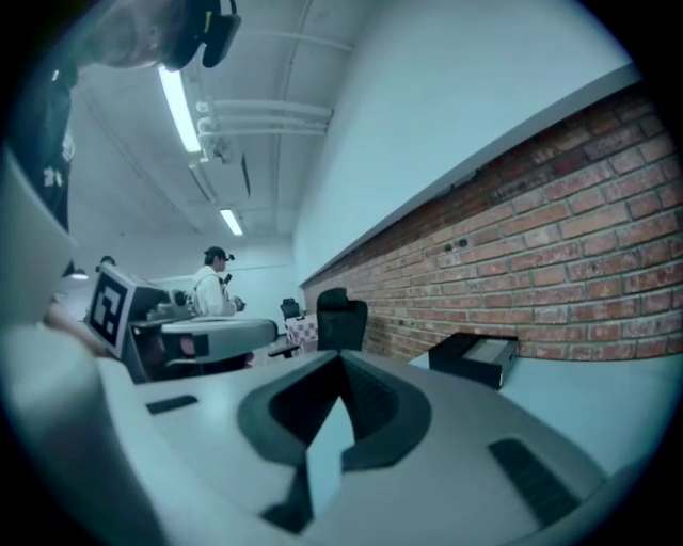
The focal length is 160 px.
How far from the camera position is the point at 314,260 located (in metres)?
2.177

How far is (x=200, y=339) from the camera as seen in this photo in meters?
0.099

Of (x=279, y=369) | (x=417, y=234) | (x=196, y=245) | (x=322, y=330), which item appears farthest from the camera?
(x=196, y=245)

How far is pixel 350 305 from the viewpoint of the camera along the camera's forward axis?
1.073 meters

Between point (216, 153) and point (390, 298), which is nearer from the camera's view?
point (390, 298)

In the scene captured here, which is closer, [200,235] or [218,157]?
[218,157]

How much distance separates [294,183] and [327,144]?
1425 mm

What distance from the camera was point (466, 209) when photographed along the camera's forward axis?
486 mm

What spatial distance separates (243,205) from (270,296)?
2.403 m

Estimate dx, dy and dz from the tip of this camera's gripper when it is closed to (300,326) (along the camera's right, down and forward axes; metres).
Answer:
(-0.507, 0.615, 1.758)

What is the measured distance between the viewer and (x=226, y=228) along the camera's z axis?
3.886 meters

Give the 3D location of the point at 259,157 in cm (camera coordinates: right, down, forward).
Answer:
(-124.2, -173.2, 194.7)

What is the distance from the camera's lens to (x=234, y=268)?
152.08 inches

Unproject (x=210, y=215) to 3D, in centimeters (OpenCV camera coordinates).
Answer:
(-324.9, -139.2, 317.8)

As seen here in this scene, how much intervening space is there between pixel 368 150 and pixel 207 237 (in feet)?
16.148

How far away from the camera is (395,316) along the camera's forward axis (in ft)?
3.064

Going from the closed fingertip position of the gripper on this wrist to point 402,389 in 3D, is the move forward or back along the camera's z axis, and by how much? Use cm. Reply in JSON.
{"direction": "back", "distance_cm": 4.7}

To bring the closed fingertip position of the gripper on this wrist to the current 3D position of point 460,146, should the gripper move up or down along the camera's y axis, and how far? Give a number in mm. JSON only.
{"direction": "up", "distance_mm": 438}

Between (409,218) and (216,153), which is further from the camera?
(216,153)

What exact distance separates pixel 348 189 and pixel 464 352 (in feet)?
3.665

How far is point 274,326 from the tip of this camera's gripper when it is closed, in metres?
0.068

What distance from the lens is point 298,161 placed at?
6.775ft

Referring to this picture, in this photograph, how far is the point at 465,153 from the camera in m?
0.339

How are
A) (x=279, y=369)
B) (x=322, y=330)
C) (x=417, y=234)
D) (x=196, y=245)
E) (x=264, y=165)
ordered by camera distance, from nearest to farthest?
(x=279, y=369) < (x=417, y=234) < (x=322, y=330) < (x=264, y=165) < (x=196, y=245)

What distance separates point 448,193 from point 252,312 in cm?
458.9

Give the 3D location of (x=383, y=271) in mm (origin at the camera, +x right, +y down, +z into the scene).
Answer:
(265, -5, 1011)

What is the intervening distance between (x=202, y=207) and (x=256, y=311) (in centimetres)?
289.9
